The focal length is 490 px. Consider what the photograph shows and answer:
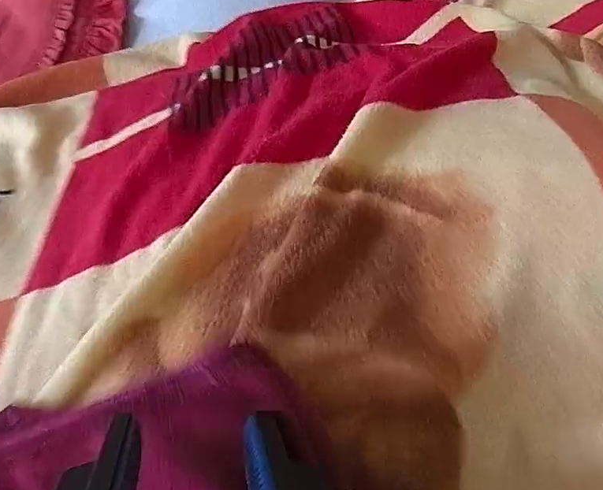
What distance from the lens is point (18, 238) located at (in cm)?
24.9

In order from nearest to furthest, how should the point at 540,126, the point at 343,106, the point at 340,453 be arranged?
the point at 340,453 → the point at 540,126 → the point at 343,106

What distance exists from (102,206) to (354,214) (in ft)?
0.444

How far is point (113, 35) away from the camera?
51.5 cm

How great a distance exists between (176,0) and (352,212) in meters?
0.465

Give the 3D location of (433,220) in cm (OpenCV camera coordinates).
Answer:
(5.0, -1.0, 17.8)

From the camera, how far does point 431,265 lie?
0.547ft

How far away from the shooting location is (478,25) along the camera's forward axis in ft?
0.952

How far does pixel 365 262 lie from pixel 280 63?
0.602 ft

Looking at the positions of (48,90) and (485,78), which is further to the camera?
(48,90)

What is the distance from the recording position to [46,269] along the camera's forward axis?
0.727 feet

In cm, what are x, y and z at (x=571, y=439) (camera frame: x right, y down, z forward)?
(9.2, 5.8, 13.2)

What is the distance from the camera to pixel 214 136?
255 millimetres

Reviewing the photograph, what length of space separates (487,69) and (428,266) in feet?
0.503

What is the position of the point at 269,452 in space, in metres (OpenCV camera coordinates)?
(-0.006, 0.043, 0.094)

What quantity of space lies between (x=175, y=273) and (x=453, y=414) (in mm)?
110

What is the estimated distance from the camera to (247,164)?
0.677ft

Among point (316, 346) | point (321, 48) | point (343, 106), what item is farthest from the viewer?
point (321, 48)

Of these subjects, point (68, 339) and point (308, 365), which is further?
point (68, 339)

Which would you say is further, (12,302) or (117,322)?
(12,302)

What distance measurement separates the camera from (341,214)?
0.179 meters

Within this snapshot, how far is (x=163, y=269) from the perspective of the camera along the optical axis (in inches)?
6.93

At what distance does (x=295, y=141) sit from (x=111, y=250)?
0.323 feet
